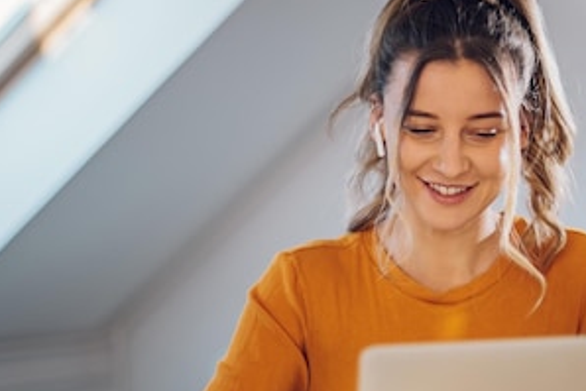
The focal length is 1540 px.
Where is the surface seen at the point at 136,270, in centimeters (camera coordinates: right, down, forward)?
(-51, 24, 504)

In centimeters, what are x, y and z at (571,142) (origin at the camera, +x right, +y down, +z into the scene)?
(38, -7, 210)

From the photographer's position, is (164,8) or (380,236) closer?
(380,236)

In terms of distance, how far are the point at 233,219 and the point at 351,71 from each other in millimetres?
665

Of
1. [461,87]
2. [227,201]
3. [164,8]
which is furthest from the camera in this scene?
[227,201]

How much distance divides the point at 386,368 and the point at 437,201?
28.1 inches

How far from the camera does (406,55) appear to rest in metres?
1.93

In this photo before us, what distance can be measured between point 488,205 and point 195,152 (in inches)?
107

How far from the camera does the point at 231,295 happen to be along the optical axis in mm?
5090

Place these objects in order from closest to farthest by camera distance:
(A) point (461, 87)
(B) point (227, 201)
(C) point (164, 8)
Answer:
(A) point (461, 87) → (C) point (164, 8) → (B) point (227, 201)

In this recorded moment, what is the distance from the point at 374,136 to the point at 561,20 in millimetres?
2710

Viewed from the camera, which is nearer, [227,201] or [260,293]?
[260,293]

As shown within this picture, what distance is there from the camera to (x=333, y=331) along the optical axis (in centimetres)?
200

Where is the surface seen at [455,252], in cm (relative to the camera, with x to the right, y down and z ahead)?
(22, 8, 205)

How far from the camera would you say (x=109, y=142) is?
4294mm

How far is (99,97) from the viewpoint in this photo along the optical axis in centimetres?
432

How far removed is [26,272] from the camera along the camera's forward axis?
4601 mm

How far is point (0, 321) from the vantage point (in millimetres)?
4747

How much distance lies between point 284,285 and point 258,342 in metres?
0.10

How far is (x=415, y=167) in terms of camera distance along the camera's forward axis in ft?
6.28

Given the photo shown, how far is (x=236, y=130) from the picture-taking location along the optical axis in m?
4.67

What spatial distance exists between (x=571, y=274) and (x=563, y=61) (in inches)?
105

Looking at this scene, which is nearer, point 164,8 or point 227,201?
point 164,8
